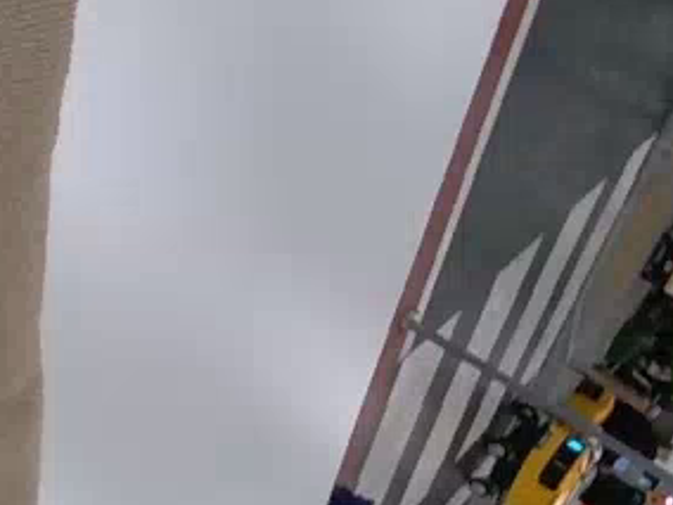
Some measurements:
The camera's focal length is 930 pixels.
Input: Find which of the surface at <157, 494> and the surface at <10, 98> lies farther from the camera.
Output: The surface at <157, 494>
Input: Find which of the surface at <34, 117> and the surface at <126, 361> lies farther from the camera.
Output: The surface at <126, 361>
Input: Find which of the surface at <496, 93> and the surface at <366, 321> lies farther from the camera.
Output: The surface at <496, 93>
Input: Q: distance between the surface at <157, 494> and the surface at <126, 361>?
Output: 14.9 cm
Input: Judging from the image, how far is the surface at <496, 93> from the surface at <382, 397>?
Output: 150.9 cm
